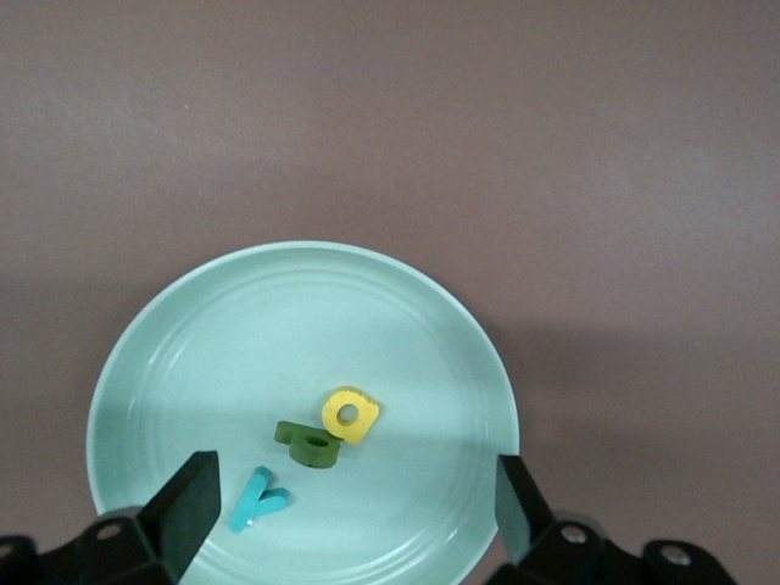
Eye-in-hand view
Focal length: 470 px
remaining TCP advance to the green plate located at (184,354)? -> 6.7 centimetres
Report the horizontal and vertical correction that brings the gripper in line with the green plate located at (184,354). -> Left by 8.9 centimetres, up by 2.3 centimetres
